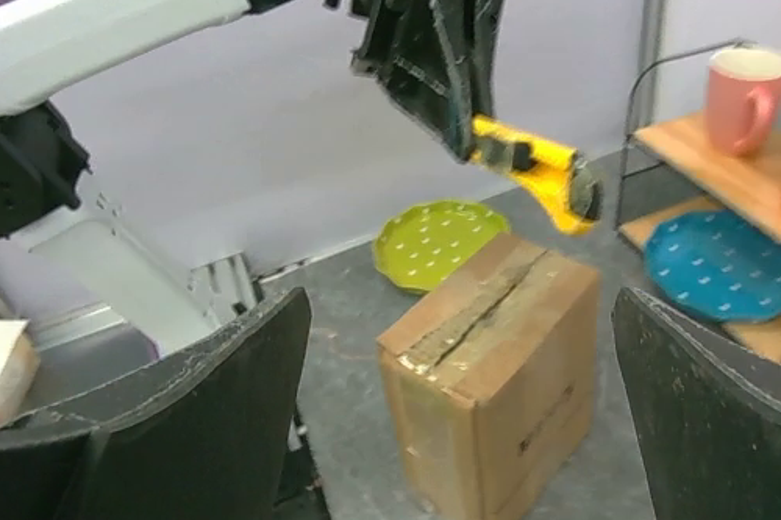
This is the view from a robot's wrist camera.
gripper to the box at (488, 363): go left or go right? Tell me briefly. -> My answer: right.
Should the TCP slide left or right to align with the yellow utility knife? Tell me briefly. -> Right, judging by the image.
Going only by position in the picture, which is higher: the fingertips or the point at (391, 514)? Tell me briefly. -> The fingertips are higher in the picture.
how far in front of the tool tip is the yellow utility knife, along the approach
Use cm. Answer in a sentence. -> The yellow utility knife is 10.7 centimeters ahead.
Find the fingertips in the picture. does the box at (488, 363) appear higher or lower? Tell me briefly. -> The box at (488, 363) is lower in the picture.
